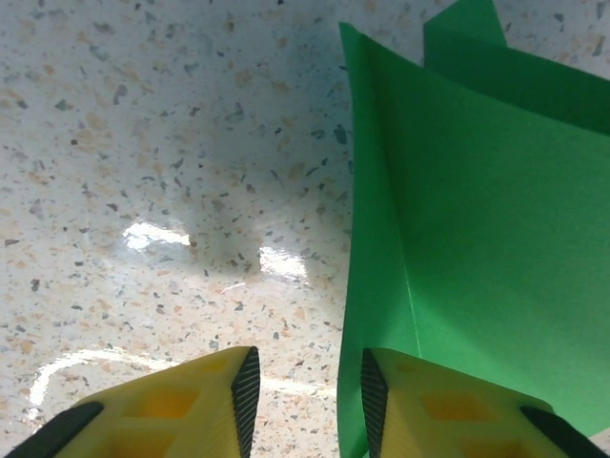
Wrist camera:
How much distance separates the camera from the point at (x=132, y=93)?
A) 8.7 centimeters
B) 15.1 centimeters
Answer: A
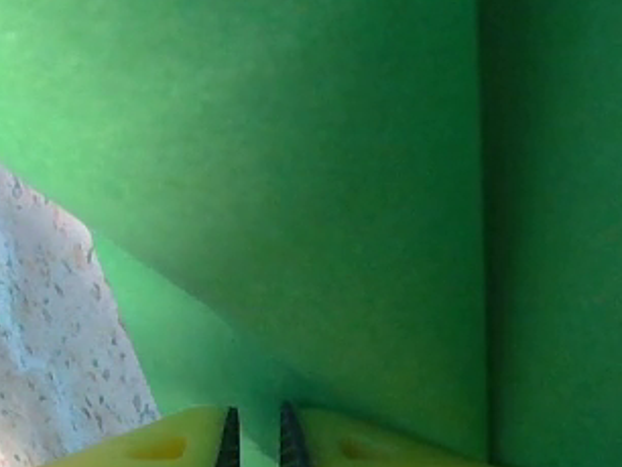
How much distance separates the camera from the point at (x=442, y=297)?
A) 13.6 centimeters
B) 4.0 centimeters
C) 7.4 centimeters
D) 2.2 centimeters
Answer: C
